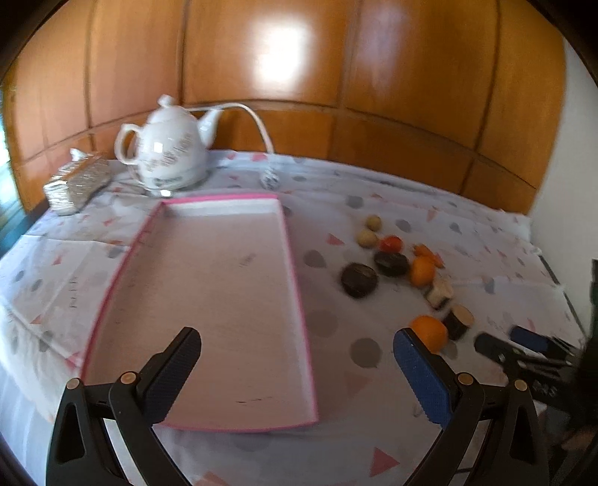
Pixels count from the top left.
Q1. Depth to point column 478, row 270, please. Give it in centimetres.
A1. 31.3 centimetres

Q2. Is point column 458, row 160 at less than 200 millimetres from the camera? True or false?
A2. false

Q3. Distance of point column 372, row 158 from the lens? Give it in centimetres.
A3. 49.1 centimetres

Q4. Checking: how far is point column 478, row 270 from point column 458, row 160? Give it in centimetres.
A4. 33.4 centimetres

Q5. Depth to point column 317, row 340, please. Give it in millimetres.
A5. 197 millimetres

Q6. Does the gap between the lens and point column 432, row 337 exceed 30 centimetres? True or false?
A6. false

